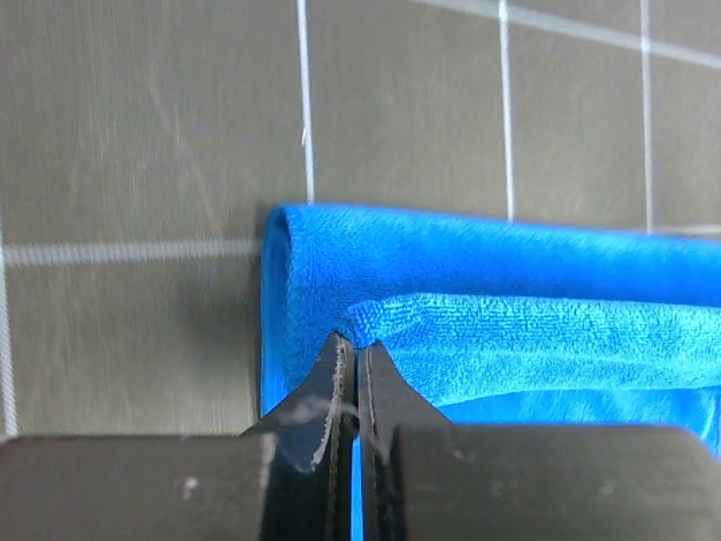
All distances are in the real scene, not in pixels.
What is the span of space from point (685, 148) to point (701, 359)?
0.562 ft

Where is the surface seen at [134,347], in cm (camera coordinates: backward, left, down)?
(-17.8, 7.7, 2.6)

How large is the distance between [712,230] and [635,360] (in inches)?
7.66

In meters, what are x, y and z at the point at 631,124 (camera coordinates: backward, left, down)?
(-0.300, -0.155, -0.084)

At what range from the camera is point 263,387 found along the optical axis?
0.194 metres

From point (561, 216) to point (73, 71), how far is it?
0.739 ft

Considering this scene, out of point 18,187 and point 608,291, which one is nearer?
point 18,187

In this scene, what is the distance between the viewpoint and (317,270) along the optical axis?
0.185 m

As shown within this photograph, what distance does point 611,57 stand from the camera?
0.292m

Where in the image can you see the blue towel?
(528, 297)

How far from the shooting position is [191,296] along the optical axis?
0.615ft

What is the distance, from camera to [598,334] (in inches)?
7.35

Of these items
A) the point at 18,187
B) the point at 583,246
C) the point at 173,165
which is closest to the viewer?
the point at 18,187

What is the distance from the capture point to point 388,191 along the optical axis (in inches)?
8.87

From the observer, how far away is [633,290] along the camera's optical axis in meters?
0.256

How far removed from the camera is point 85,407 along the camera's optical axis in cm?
17.1

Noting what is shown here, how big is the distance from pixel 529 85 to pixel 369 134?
0.320ft

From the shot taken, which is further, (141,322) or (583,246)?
(583,246)
